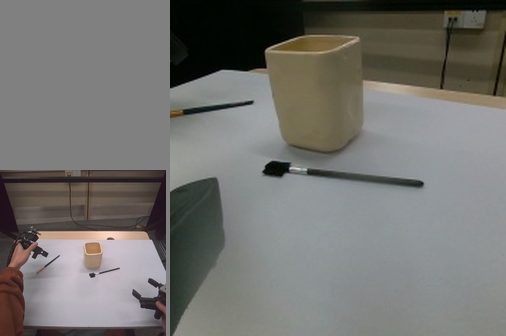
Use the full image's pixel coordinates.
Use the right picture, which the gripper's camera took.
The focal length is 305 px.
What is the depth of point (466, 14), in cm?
130.9
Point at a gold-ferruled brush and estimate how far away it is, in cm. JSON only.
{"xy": [200, 111], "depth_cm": 47.8}
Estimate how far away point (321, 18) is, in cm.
163.2
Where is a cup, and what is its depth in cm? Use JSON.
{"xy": [317, 91], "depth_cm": 29.5}
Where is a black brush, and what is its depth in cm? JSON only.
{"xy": [347, 174], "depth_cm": 29.9}
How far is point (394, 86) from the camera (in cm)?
58.1
